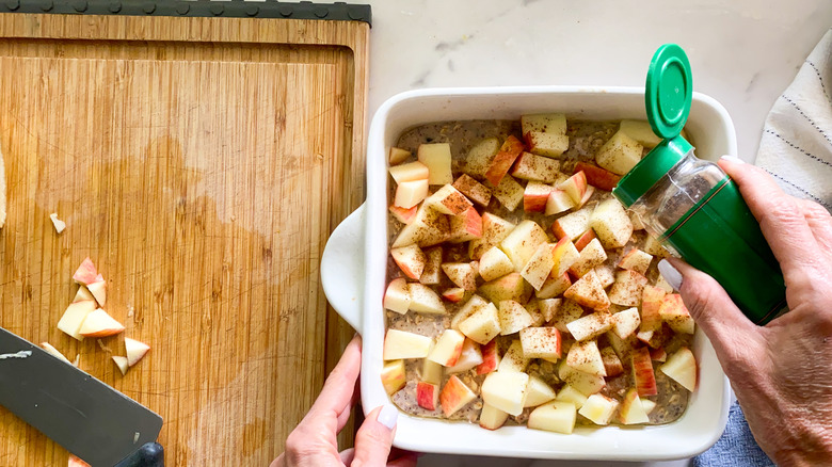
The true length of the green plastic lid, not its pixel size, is 3.4 inches.
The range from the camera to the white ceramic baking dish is 21.9 inches.
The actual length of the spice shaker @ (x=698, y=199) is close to 5.8 inches.
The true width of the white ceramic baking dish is 10.2 inches.
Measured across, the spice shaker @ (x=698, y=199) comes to 2.0 inches.
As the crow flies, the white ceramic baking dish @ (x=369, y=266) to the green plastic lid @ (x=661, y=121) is 7.4 inches.
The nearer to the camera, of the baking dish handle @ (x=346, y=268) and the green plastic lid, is the green plastic lid.
